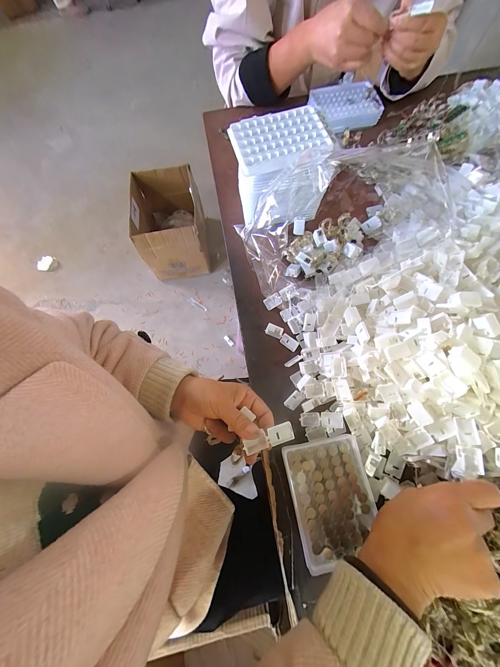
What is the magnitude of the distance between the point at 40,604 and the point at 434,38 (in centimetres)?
77.4

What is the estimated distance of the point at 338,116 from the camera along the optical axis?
490mm

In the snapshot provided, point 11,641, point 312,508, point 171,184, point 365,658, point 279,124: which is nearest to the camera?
point 11,641

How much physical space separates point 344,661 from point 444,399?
0.24m

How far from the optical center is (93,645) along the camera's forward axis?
0.14 metres

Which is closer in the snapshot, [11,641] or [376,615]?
[11,641]

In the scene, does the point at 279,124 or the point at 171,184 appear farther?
the point at 171,184

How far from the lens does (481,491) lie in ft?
0.72

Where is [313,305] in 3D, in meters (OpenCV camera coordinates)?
(0.101, -0.044, 0.386)

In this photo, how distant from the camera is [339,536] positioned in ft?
0.91

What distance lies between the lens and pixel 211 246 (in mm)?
1219

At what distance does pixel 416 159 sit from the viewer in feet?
1.36

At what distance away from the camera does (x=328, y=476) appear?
29.4cm

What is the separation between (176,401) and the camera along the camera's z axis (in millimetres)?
299

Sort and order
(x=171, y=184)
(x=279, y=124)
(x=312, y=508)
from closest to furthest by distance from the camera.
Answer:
(x=312, y=508) < (x=279, y=124) < (x=171, y=184)

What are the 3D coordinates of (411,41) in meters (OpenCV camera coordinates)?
(0.259, -0.467, 0.387)

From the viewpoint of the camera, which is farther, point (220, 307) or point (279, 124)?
point (220, 307)

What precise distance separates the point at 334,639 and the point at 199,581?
0.21m

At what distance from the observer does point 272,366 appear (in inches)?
14.64

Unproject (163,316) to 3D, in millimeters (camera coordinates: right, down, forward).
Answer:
(-417, -83, 1169)

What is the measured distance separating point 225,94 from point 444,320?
672 mm

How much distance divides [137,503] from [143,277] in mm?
1230

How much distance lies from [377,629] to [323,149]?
0.49 meters
